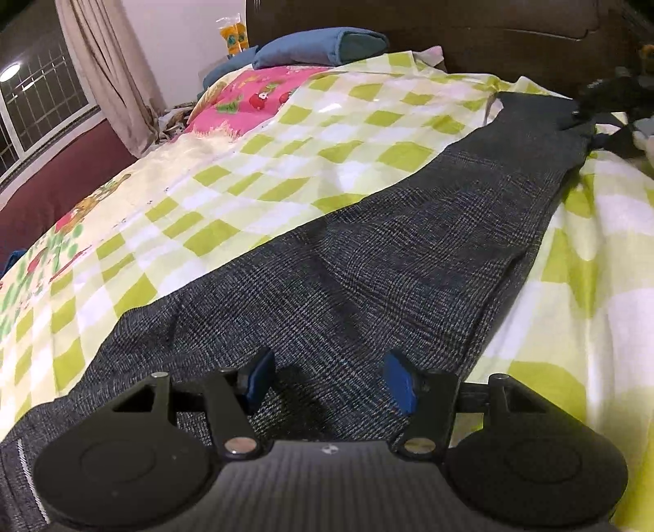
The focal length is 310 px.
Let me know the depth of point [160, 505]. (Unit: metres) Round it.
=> Close to 0.04 m.
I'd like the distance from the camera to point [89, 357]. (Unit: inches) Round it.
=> Looks like 9 in.
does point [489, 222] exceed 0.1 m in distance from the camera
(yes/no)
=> Yes.
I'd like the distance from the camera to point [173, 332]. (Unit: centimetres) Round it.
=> Depth: 18 cm.
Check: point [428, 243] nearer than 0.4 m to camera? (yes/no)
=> Yes.
